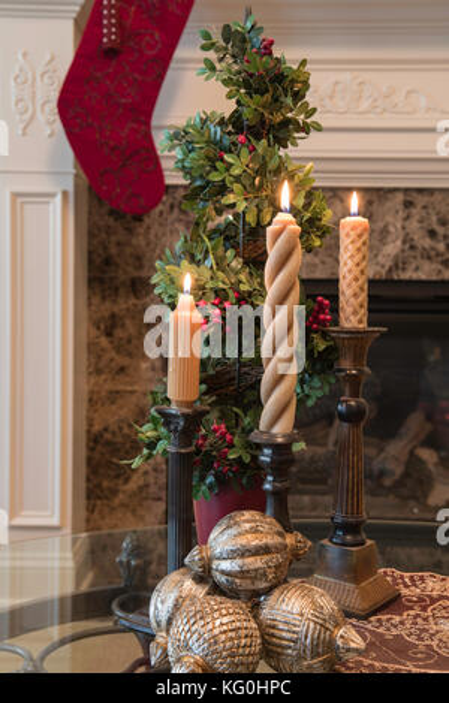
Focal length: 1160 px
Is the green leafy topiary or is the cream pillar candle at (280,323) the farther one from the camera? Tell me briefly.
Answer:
I think the green leafy topiary.
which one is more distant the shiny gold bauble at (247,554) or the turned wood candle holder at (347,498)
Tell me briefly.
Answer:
The turned wood candle holder, I'd say.
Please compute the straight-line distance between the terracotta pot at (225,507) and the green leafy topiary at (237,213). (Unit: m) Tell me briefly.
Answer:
Somewhere around 0.41m.
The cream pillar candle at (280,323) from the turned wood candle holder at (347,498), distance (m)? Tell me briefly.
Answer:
Roughly 0.26m.
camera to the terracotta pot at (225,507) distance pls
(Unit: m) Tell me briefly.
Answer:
1.47m.
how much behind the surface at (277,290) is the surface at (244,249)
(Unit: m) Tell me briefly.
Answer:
That's about 0.30m.
